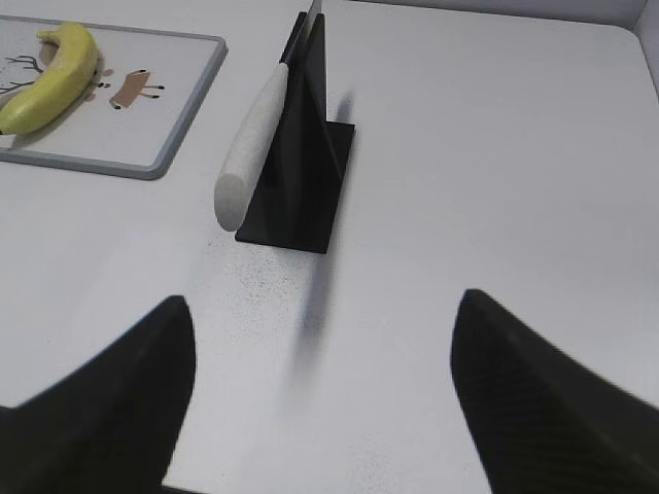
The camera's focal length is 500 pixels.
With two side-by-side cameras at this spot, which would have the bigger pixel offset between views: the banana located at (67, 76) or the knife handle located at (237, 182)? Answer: The knife handle.
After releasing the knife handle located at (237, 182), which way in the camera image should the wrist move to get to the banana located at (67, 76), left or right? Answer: Left.
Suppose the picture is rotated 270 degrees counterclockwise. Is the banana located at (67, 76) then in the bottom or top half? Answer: Top.
